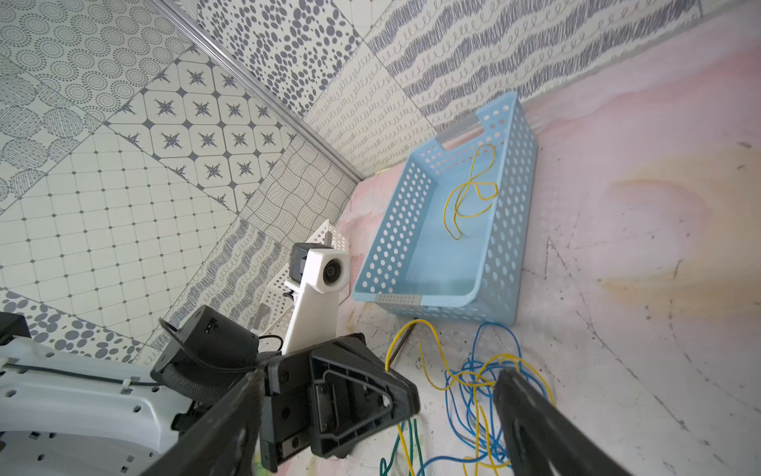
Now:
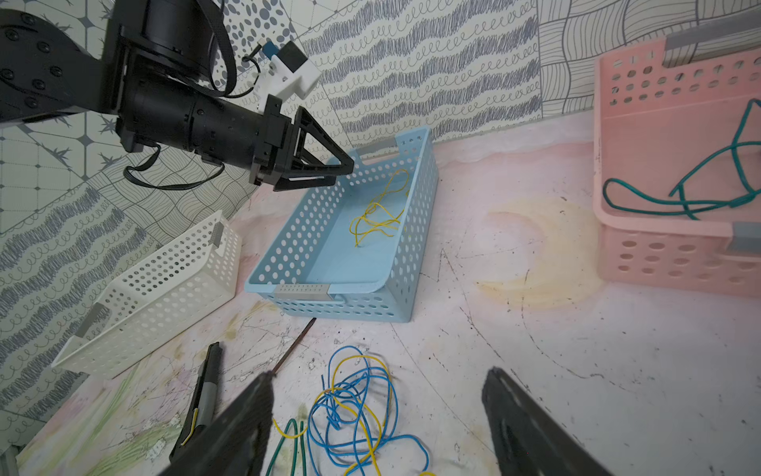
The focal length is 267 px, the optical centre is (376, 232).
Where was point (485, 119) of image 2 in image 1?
[600, 50]
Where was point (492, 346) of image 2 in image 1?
[624, 363]
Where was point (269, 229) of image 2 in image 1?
[368, 229]
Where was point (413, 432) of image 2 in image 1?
hidden
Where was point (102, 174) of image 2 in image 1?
[246, 207]
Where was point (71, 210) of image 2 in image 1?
[235, 238]
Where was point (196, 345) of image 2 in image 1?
hidden
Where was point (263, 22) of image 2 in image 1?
[331, 38]
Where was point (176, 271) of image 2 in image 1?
hidden
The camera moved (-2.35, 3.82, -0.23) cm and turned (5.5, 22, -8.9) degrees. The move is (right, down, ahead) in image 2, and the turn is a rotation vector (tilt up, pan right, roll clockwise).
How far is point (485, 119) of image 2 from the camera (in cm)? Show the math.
Match in image 1: (600, 50)
Lens distortion: small, but non-square pixels can throw off triangulation
Estimated depth ≈ 51.6 cm
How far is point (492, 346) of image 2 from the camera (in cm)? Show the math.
Match in image 1: (624, 363)
Lens distortion: small, but non-square pixels can throw off triangulation
Estimated depth ≈ 24.7 cm
